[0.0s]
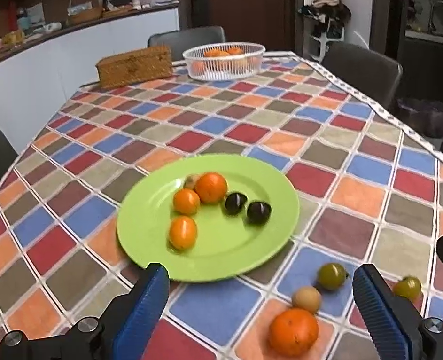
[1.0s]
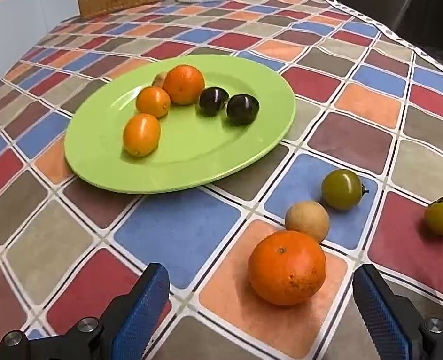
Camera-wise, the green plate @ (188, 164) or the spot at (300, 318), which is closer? the spot at (300, 318)
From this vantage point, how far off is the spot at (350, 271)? around 15.3 centimeters
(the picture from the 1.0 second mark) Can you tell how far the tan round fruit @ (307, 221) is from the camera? around 15.6 centimeters
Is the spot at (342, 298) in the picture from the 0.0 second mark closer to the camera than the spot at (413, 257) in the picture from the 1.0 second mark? no
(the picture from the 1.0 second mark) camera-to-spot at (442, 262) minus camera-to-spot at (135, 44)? around -31.8 centimeters
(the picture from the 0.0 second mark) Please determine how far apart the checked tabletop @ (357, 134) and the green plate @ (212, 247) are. around 36.2 centimeters
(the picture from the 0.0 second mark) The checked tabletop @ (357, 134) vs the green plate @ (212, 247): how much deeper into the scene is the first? around 18.9 centimeters
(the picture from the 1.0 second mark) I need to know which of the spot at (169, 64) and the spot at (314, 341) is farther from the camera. the spot at (169, 64)
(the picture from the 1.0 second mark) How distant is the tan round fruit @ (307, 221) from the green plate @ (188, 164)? around 9.6 centimeters
